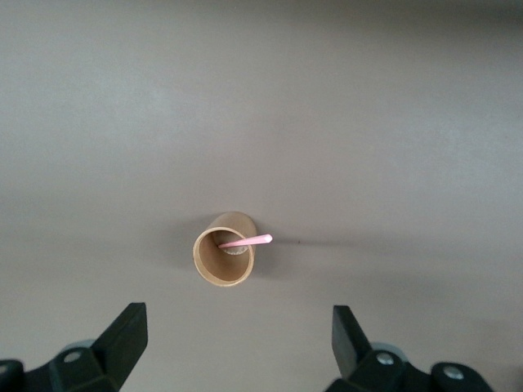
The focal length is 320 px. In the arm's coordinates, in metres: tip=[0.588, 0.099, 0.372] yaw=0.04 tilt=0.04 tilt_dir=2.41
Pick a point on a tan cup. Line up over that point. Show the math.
Tan cup: at (225, 267)
Where the gripper would land: (260, 212)
Gap right in the picture ≈ -0.052 m
Gap up in the picture ≈ -0.074 m
Picture right, in the arm's axes = (cos(yaw), sin(yaw)) = (cos(0.04), sin(0.04)) = (0.999, 0.040)
Picture up, in the arm's axes = (-sin(yaw), cos(yaw)) = (-0.040, 0.999)
Move = gap right × picture right + gap up × picture up = -0.052 × (0.999, 0.040) + (-0.074) × (-0.040, 0.999) = (-0.049, -0.076) m
Target = tip + move = (0.588, 0.099) + (-0.049, -0.076) = (0.539, 0.023) m
Distance to move = √((-0.049)² + (-0.076)²) = 0.090 m
Lined up to begin with (within 0.02 m)? 0.090 ≥ 0.02, so no
